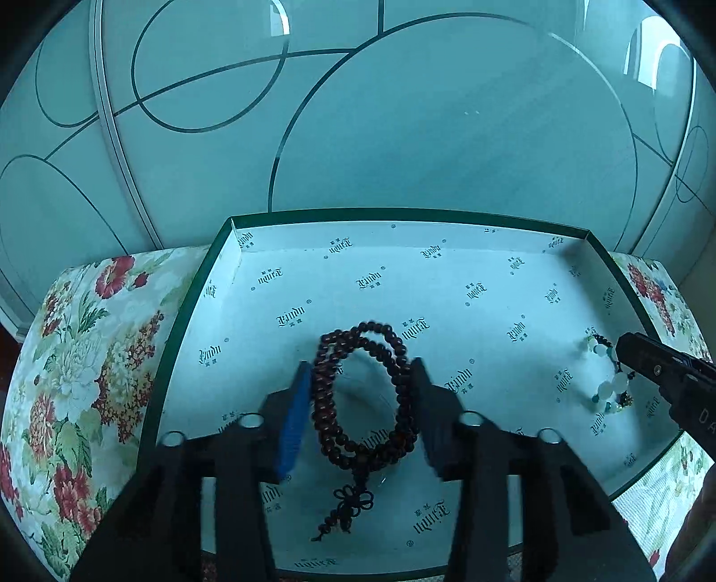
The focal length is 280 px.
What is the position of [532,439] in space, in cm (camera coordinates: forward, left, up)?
(6.6, -5.4, -4.4)

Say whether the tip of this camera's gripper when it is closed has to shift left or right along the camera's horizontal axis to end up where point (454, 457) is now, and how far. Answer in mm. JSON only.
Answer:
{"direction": "right", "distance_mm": 26}

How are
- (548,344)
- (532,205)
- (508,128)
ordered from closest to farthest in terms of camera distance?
(548,344), (508,128), (532,205)

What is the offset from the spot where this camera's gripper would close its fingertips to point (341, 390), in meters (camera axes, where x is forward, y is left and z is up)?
(0.009, 0.010, -0.013)

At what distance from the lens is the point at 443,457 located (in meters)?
0.065

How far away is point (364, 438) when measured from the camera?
0.405 ft

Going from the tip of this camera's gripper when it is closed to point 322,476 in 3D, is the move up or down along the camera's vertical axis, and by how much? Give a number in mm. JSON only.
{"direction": "down", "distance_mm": 48}

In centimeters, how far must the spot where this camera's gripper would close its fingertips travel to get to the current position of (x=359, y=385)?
1.5

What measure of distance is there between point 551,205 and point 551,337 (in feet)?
0.588

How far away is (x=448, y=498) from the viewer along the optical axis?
0.101 meters

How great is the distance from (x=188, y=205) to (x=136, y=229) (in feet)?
0.309

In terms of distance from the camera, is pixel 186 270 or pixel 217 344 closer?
pixel 217 344

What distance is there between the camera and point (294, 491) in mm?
103

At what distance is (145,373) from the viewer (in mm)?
138

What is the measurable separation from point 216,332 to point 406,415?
126mm

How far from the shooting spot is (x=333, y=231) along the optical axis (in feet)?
0.664

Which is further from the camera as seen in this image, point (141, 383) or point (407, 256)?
point (407, 256)

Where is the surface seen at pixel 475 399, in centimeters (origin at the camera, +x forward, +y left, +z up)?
(13.6, -6.3, -5.5)

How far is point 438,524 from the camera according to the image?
0.305ft

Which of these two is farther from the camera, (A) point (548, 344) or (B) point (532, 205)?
(B) point (532, 205)

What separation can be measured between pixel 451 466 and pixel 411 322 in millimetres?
112

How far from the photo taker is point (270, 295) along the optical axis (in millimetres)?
182

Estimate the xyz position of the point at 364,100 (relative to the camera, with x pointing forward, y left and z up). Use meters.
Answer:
(0.175, -0.003, 0.157)

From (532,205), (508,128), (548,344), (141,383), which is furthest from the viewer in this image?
(532,205)

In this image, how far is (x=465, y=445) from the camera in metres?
0.068

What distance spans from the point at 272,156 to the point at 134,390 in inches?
8.44

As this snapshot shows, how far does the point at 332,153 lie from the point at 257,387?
0.190 m
